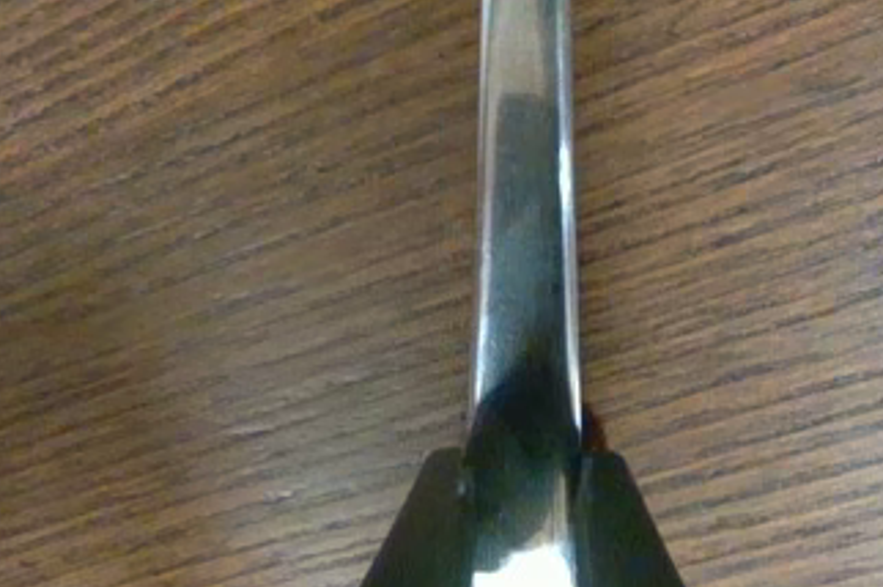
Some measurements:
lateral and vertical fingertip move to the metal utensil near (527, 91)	Right 0 cm, then up 4 cm.
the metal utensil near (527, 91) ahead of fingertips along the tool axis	1 cm.
